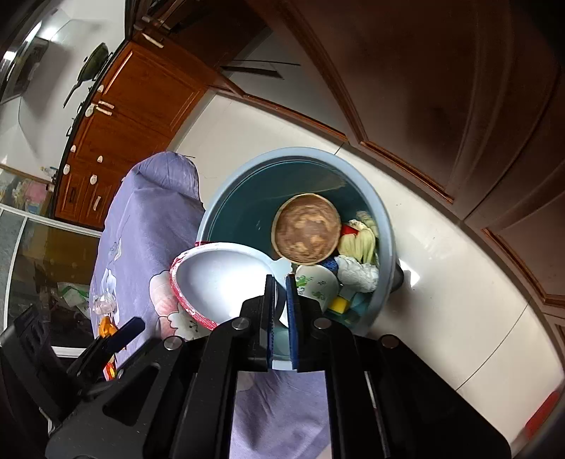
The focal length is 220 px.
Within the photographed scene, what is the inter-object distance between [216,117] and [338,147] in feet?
2.765

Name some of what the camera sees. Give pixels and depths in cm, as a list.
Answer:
- white foil lid (219, 278): 12.9 cm

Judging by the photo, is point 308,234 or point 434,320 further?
point 434,320

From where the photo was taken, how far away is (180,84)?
102.6 cm

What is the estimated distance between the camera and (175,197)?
0.391m

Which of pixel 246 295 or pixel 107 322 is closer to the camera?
pixel 246 295

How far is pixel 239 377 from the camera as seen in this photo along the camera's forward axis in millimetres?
186

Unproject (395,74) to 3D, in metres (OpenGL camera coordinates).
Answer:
(0.143, 0.189, -0.189)

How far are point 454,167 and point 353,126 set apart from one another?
0.246 meters

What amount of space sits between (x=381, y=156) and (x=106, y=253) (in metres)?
0.709

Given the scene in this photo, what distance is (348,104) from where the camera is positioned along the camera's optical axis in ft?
1.186

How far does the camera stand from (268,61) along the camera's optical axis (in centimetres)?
38.6

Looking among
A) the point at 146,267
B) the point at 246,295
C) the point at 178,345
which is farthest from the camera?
the point at 146,267

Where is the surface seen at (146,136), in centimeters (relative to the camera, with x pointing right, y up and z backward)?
(-85.3, 58.7, -110.9)

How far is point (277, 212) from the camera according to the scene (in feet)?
1.060

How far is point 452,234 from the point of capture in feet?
1.454

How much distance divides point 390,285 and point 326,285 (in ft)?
0.466

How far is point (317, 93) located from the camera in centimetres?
40.6
